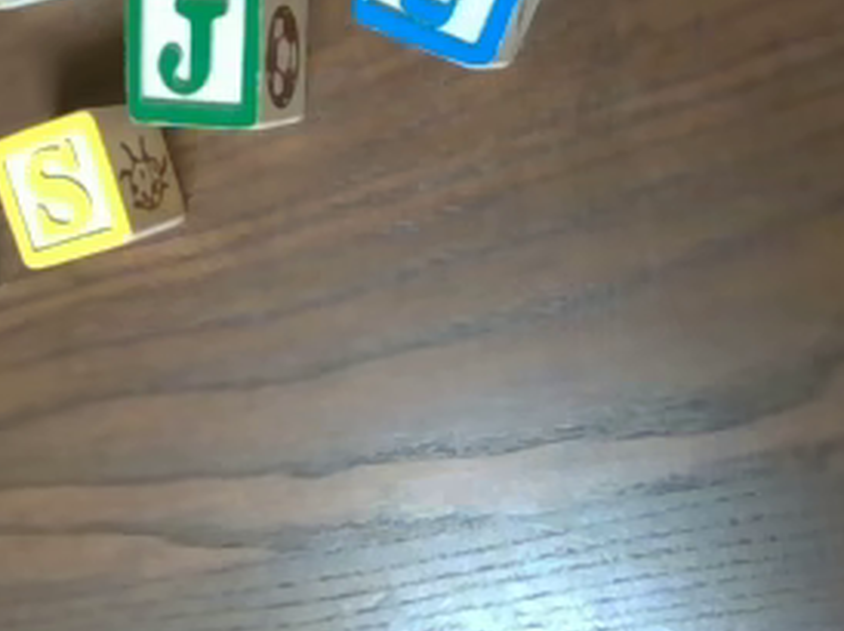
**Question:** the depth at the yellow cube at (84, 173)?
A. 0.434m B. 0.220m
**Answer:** B

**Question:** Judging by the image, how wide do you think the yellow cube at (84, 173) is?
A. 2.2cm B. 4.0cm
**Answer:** B

